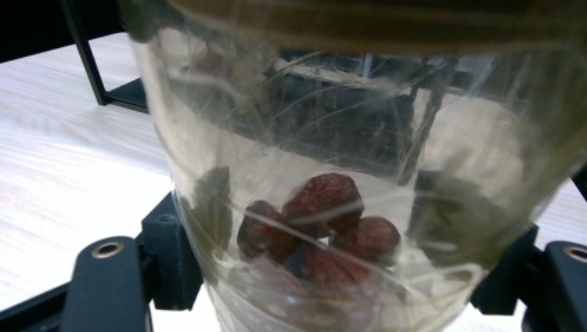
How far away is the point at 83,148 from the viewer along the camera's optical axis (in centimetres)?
31.5

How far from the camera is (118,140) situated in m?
0.332

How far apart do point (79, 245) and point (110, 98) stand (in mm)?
238

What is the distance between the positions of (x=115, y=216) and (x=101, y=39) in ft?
1.754

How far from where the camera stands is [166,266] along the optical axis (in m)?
0.070

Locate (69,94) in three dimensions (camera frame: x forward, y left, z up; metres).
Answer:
(0.406, 0.303, 0.098)

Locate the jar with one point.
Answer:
(346, 173)

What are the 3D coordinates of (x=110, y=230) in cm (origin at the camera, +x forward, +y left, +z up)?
(23.4, 14.3, -5.0)

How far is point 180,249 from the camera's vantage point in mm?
70

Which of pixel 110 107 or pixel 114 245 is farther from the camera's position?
pixel 110 107

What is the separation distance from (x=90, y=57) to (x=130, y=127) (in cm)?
9.7

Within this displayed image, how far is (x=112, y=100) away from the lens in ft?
1.281

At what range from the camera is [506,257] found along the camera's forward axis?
7.0 centimetres

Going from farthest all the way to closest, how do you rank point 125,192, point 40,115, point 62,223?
point 40,115 > point 125,192 > point 62,223

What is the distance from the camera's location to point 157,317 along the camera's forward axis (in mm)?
184

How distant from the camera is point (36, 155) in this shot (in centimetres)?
30.0

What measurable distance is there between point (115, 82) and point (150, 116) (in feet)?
0.436

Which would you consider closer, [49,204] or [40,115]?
[49,204]
